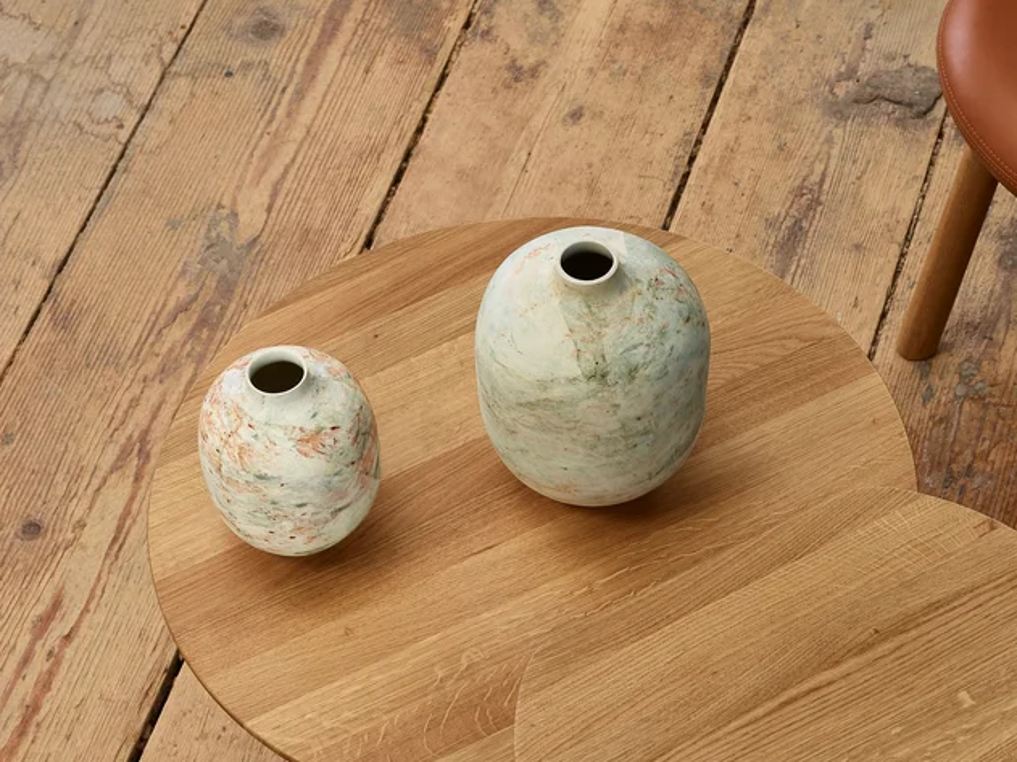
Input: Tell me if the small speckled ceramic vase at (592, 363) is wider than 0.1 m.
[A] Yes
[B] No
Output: [A]
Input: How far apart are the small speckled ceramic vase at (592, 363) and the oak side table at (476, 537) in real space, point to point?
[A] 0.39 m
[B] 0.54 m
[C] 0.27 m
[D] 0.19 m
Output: [D]
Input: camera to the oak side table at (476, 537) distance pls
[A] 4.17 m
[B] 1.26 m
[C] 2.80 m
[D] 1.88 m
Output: [D]
